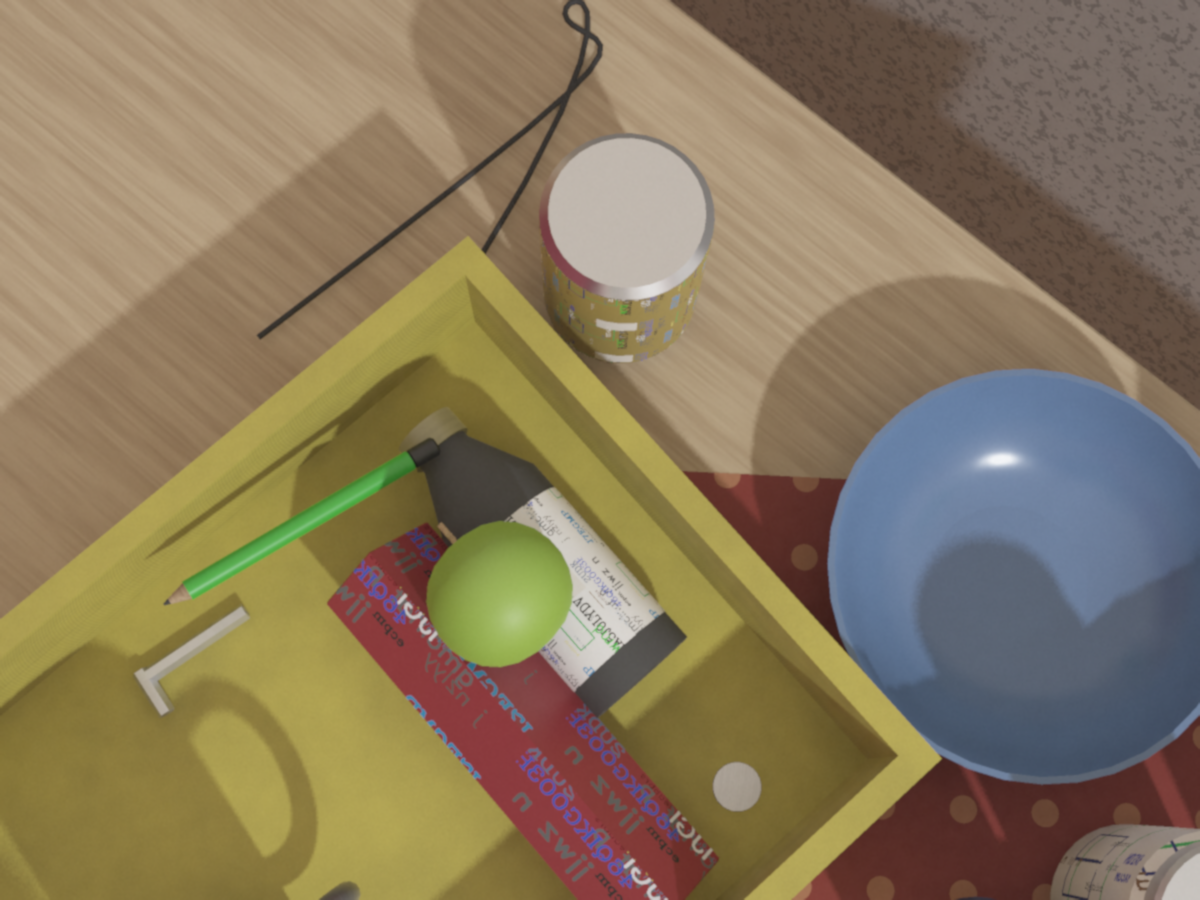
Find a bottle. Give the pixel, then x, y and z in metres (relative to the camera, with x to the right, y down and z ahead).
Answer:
(604, 592), at (0.002, 0.061, 0.690)

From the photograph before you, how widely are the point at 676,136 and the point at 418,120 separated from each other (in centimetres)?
12.8

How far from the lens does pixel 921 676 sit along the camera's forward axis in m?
0.727

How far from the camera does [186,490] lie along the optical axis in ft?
2.219

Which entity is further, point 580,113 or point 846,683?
point 580,113

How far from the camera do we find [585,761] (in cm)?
67.9

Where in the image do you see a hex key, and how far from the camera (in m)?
(181, 656), 0.726 m

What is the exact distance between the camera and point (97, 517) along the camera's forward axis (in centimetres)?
74.9

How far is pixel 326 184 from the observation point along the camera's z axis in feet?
2.576

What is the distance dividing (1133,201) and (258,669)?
0.665 metres

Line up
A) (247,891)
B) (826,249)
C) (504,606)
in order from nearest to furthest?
1. (504,606)
2. (247,891)
3. (826,249)

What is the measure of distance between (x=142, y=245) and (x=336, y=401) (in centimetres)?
14.6

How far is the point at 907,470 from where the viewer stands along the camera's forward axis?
0.740 meters

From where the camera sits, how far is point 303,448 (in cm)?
73.3

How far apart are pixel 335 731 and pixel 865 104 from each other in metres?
0.703

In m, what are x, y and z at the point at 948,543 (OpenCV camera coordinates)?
(0.163, 0.044, 0.749)

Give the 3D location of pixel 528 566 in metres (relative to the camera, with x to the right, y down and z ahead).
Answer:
(-0.029, 0.046, 0.638)

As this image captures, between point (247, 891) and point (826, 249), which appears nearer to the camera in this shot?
point (247, 891)

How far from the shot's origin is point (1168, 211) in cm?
104.4
